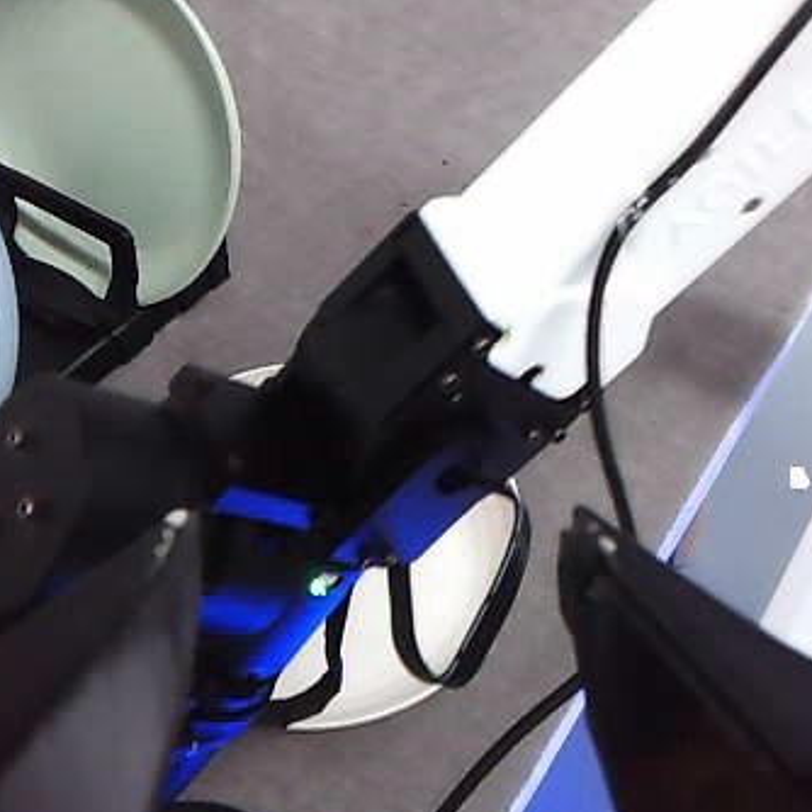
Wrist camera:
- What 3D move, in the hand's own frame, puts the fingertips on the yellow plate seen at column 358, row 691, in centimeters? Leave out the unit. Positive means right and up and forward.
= [-1.0, -25.1, 28.5]
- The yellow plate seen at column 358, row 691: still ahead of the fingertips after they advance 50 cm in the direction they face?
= no
